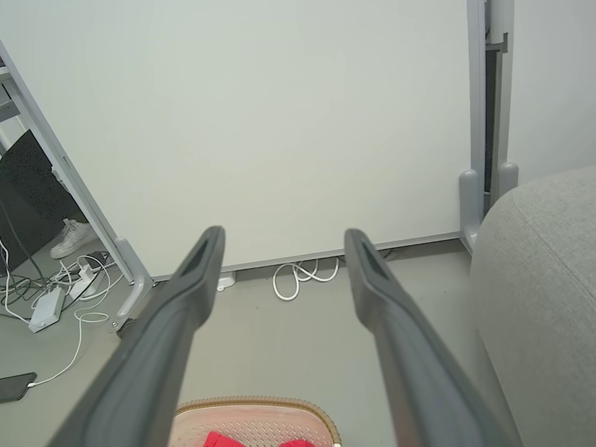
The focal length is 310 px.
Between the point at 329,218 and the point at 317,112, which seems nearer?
the point at 317,112

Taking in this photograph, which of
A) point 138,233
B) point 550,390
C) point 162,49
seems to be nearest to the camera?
point 550,390

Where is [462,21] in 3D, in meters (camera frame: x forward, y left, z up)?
(0.539, -0.296, 0.364)

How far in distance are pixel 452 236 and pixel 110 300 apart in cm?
113.5

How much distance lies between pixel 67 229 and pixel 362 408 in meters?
1.792

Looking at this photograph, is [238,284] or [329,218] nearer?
[329,218]

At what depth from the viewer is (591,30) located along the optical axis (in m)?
0.517

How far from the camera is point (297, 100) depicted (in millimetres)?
641

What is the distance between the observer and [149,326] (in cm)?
6.8

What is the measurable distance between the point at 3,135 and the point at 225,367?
1.989 metres

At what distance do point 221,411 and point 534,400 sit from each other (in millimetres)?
409

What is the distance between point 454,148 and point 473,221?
0.196 meters

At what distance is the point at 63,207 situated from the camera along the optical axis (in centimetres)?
159.1

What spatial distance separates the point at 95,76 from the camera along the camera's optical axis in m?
0.651

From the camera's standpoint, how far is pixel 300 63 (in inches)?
23.68

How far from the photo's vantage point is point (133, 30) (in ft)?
1.951

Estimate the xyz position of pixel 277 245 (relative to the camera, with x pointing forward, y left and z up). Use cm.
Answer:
(84.9, 6.0, -6.2)

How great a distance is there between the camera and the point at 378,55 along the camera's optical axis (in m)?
0.583

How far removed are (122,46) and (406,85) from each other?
0.596 m

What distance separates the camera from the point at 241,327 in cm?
79.2

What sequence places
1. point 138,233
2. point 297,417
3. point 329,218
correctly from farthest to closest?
point 138,233, point 329,218, point 297,417

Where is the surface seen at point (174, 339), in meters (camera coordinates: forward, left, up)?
(0.069, 0.029, -0.027)

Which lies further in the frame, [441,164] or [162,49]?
[441,164]
